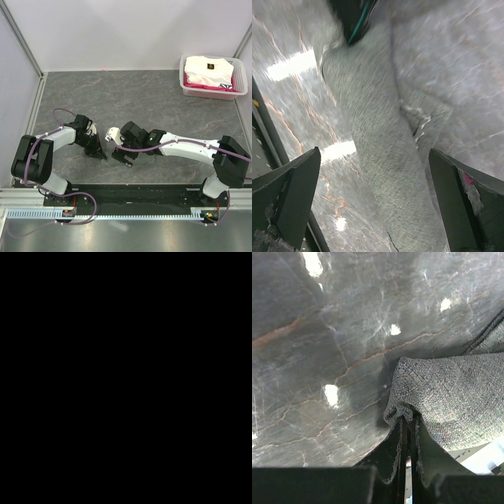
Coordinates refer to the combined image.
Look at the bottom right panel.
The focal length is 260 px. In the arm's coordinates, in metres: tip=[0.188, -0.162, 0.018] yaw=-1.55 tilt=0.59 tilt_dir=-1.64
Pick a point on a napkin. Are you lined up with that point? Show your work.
Napkin: at (495, 395)
Spot straight below the gripper: (395, 403)
Gap right in the image ≈ 0.047 m
Gap up in the image ≈ 0.009 m
Image right, in the arm's axes = (cos(yaw), sin(yaw)) = (cos(-1.55), sin(-1.55)) = (0.021, -1.000)
Image up, in the arm's axes = (-sin(yaw), cos(yaw)) = (1.000, 0.021)
Move = gap right × image right + gap up × image up = 0.047 × (0.021, -1.000) + 0.009 × (1.000, 0.021) = (0.010, -0.047) m
New position = tip + move = (0.188, -0.162) + (0.010, -0.047) = (0.198, -0.209) m
Distance to move = √(0.010² + (-0.047)²) = 0.048 m
Lined up (within 0.02 m)? 0.048 ≥ 0.02, so no
